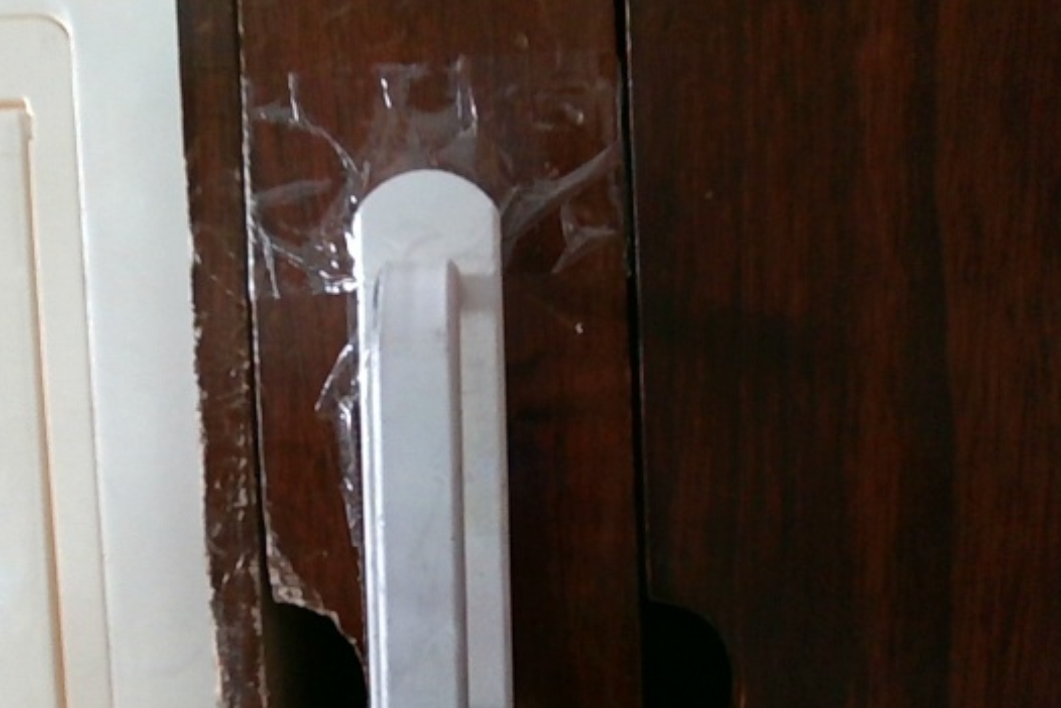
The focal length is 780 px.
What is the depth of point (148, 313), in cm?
18.5
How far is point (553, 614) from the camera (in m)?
0.172
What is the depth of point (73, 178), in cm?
18.3
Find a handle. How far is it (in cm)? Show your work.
Location: (426, 573)
Edge pixels: (366, 554), (507, 550)
Size in the image = sqrt((507 - 366)**2 + (554 - 550)**2) = 141 px
True size ~ 2.8 cm
Depth = focal length * true size / size in the image = 780 * 2.8 / 141 = 15.5 cm
